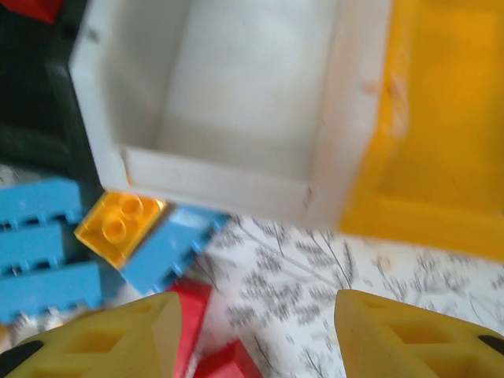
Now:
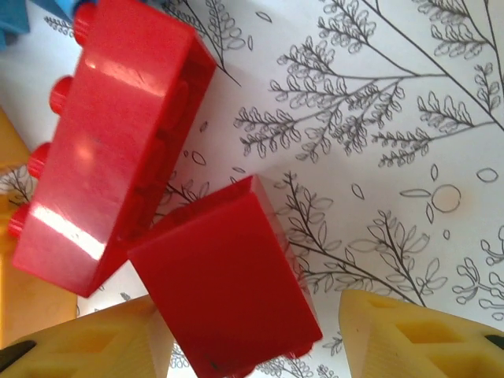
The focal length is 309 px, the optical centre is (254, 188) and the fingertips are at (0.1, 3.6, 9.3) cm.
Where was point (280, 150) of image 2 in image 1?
[249, 324]
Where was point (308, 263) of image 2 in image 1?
out of view
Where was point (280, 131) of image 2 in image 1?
[248, 315]
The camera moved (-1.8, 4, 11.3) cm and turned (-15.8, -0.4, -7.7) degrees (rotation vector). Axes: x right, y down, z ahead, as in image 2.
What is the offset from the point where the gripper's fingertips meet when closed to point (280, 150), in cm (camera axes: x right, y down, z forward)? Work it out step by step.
Match in image 1: (249, 324)
Lens distortion: small
Corrected for the turn = (249, 324) rotated by (15.8, 0.4, 7.7) degrees = (240, 230)
Parallax in y = 230 - 150 = 80 px
Pixels from centre = 230 - 188 = 42 px
Depth = (focal length * move down - pixels from centre * move ahead) / parallax = (309 * 4 - 42 * 11.3) / 80 = (1236 - 474.6) / 80 = 761.4 / 80 = 9.5 cm
Right of the camera = (x - centre x) * depth / focal length = (280 - 254) * 9.5 / 309 = 0.8 cm
Down from the camera = (y - centre y) * depth / focal length = (150 - 188) * 9.5 / 309 = -1.2 cm
Offset = (right, down, depth) - fingertips = (0.8, -1.2, 9.5) - (0.1, 3.6, 9.3) = (0.7, -4.8, 0.2) cm
Between the fingers? no
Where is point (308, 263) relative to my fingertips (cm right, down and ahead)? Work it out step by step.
Match in image 1: out of view, so can't triangulate
Depth ~ 10.0 cm
Right of the camera = (x - centre x) * depth / focal length = (308 - 254) * 10.0 / 309 = 1.7 cm
Down from the camera = (y - centre y) * depth / focal length = (263 - 188) * 10.0 / 309 = 2.4 cm
Offset = (right, down, depth) - fingertips = (1.7, 2.4, 10.0) - (0.1, 3.6, 9.3) = (1.6, -1.2, 0.7) cm
Between the fingers? maybe
